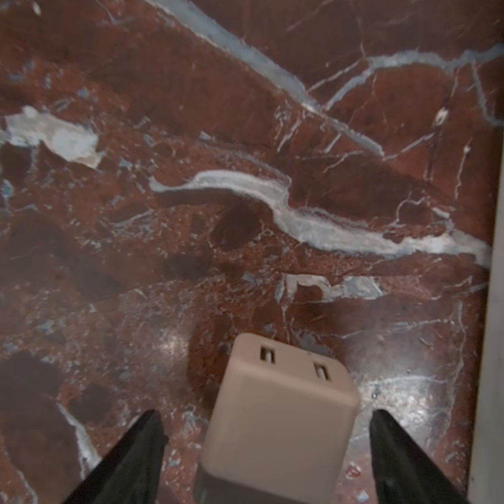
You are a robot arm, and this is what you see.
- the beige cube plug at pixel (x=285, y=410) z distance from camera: 92 mm
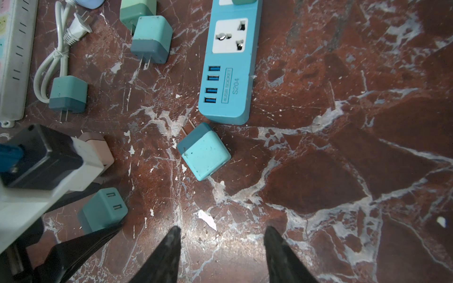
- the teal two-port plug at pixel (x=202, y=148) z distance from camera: 163 mm
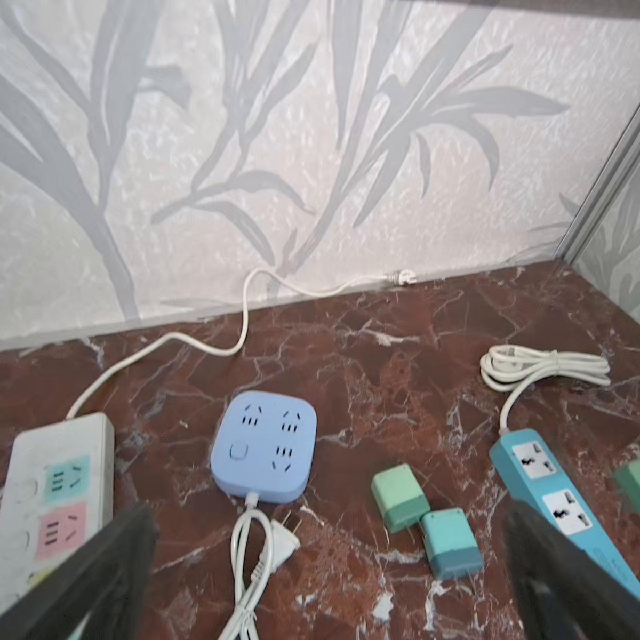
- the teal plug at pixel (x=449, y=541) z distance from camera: 319 mm
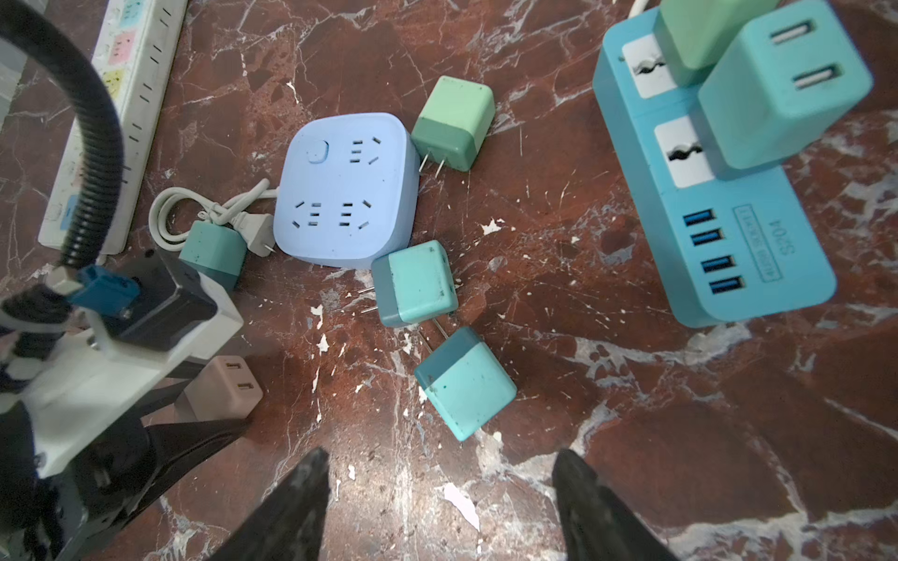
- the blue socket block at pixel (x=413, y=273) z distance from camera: 191 mm
